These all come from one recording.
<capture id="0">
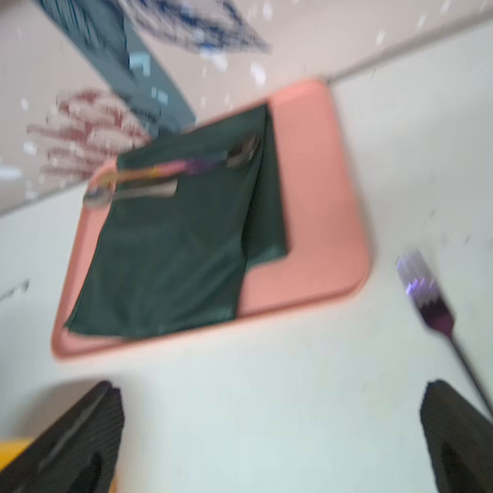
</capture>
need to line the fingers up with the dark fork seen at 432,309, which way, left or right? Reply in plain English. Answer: The dark fork seen at 432,309 lies to the gripper's right.
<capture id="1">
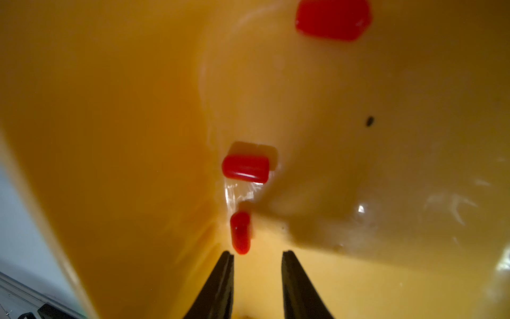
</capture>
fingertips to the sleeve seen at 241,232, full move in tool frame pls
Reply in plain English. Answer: I can touch the sleeve seen at 241,232 with my fingertips by moving 0.3 inches to the left, 0.2 inches up and 0.5 inches forward.
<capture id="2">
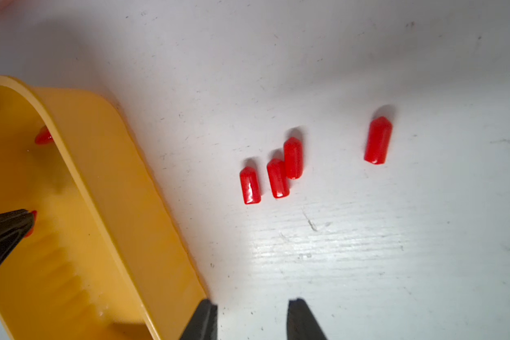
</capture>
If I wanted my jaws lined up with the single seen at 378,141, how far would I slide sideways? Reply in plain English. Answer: The left/right gap between the gripper fingers and the single seen at 378,141 measures 2.8 inches to the right.
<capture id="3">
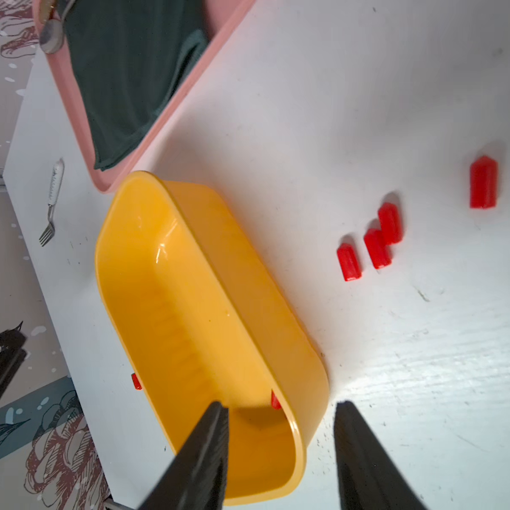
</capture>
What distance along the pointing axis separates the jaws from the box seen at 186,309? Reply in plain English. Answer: Only counting the approach direction, the box seen at 186,309 is forward of the fingertip plane by 7.4 inches.
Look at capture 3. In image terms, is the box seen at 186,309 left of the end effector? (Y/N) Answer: Y.
